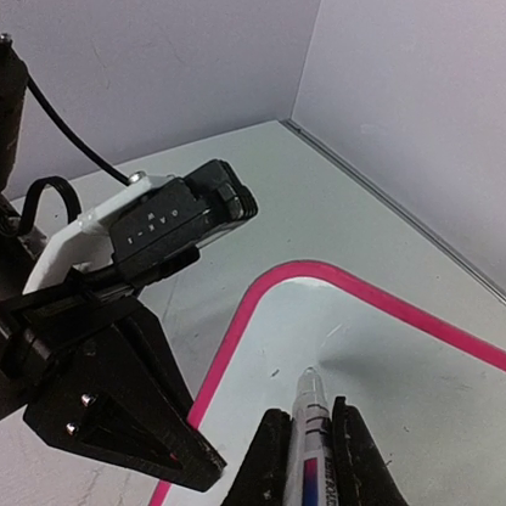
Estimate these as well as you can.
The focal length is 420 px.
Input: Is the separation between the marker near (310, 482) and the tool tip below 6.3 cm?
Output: yes
